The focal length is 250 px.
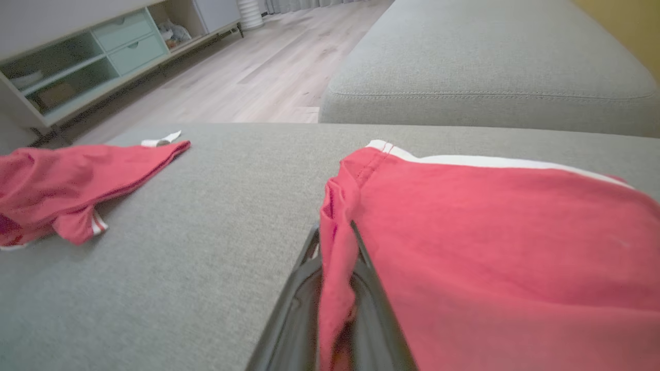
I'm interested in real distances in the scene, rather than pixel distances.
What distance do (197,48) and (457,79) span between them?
9.963 ft

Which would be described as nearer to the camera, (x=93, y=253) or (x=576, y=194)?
(x=576, y=194)

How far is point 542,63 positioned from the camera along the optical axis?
0.381m

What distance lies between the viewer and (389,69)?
46.3 cm

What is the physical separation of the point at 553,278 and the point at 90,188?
39.9 cm

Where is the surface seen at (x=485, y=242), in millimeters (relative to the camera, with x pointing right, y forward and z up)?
(89, 144, -21)

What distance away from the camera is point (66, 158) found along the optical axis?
0.263 m

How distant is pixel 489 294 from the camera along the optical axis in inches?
4.80

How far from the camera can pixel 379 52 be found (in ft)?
1.682

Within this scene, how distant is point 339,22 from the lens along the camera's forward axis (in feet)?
7.464

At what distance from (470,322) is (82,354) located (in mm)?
239

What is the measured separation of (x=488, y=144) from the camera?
0.797 ft

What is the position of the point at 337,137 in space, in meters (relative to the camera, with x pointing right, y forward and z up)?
(0.008, 0.293, 0.080)

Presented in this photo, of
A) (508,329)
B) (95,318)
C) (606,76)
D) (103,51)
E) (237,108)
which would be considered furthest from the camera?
(103,51)

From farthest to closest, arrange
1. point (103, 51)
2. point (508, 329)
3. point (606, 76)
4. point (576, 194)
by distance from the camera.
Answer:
1. point (103, 51)
2. point (606, 76)
3. point (576, 194)
4. point (508, 329)

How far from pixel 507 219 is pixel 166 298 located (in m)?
0.229

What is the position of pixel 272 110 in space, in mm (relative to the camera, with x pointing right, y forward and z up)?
(-288, 1256, 478)

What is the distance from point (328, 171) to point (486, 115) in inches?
12.24

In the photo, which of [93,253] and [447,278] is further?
[93,253]

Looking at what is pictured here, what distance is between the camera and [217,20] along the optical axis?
2.199 metres

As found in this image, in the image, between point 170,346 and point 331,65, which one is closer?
point 170,346

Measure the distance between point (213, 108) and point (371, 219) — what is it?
1525mm

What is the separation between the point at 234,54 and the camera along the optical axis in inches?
84.06
